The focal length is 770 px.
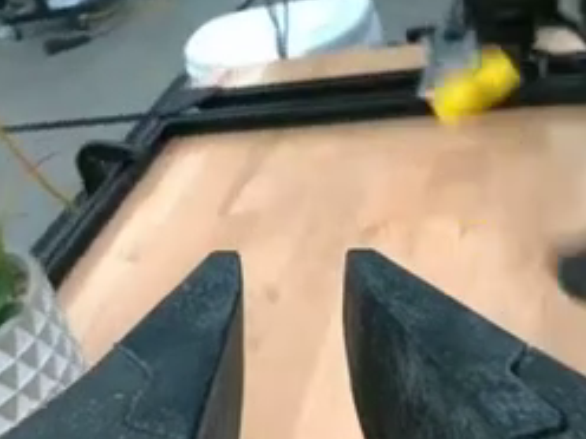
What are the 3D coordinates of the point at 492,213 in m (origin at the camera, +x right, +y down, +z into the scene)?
(0.153, -0.006, 0.609)

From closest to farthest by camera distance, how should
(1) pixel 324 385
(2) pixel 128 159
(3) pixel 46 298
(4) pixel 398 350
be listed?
1. (4) pixel 398 350
2. (3) pixel 46 298
3. (1) pixel 324 385
4. (2) pixel 128 159

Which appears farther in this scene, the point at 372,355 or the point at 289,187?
the point at 289,187

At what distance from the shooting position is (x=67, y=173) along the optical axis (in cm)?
285.7

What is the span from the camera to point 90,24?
14.396ft

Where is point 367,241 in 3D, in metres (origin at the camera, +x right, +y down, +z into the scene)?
(0.057, 0.017, 0.617)

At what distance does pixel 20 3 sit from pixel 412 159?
447.2 cm

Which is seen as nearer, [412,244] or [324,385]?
[324,385]

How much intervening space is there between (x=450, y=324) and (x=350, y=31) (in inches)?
62.97

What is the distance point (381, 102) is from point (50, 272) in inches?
14.28

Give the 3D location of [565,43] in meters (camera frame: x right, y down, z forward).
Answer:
(0.257, -0.168, 0.740)

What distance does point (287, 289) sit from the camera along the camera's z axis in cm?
59.0

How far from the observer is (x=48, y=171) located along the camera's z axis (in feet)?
9.587

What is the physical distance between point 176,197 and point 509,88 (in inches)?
13.23

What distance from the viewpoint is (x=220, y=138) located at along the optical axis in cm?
82.8

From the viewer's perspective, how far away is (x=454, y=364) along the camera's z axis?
74 millimetres

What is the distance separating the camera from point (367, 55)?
2.945ft

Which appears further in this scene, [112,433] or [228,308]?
[228,308]

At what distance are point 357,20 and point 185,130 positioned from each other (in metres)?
0.909

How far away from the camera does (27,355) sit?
425 millimetres

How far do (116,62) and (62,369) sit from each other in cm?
347.7

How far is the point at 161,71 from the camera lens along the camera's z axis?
3503mm

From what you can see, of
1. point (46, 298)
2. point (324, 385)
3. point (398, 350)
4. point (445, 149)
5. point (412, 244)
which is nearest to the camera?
point (398, 350)
